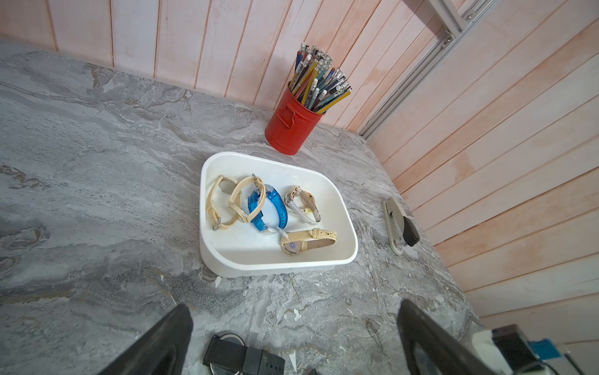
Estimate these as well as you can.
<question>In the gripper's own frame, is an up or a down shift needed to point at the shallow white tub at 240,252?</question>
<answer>For pointing at the shallow white tub at 240,252, the required vertical shift in gripper coordinates is down.</answer>
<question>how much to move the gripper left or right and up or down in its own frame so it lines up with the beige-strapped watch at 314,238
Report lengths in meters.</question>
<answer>The gripper should go 0.03 m to the right and 0.11 m down.</answer>
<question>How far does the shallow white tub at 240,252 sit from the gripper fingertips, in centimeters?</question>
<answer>Something like 21 cm.</answer>
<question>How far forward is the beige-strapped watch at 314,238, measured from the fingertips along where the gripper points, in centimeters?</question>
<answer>Something like 19 cm.</answer>
